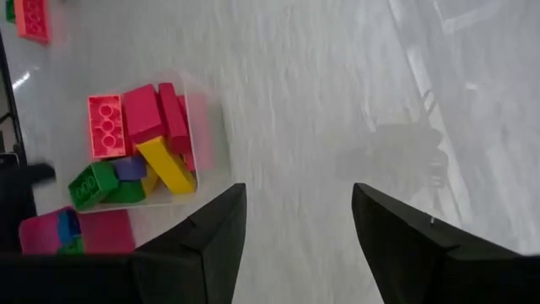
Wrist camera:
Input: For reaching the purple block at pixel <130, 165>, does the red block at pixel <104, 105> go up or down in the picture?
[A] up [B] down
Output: B
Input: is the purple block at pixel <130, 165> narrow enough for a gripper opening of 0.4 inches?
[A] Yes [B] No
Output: B
